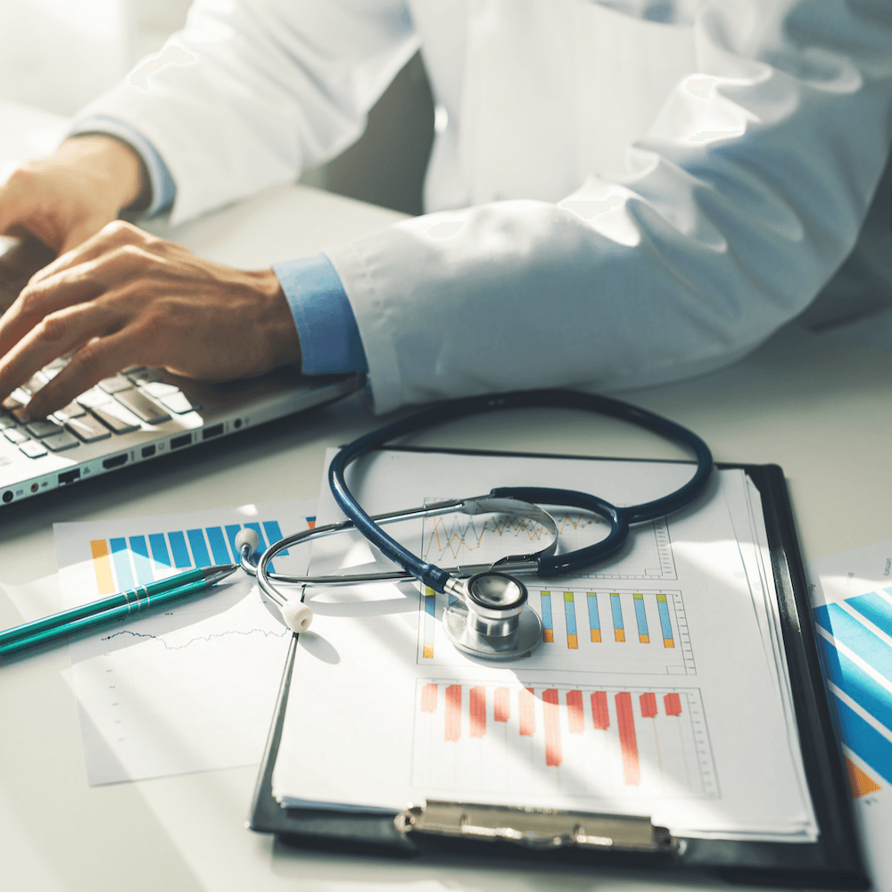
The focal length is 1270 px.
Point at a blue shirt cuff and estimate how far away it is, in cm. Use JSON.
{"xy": [322, 317], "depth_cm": 72.9}
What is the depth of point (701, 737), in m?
0.520
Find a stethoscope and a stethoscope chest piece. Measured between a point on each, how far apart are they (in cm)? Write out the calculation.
Stethoscope: pixel (496, 582), depth ≈ 56.6 cm
Stethoscope chest piece: pixel (492, 617), depth ≈ 54.8 cm
Difference across the image ≈ 1.3 cm
Depth difference = 56.6 − 54.8 = 1.8 cm
Straight-line distance = √(difference across the image² + depth difference²) = √(1.3² + 1.8²) = 2.2 cm
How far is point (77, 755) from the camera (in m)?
0.517
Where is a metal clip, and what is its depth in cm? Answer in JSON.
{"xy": [535, 827], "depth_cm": 48.2}
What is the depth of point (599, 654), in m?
0.559
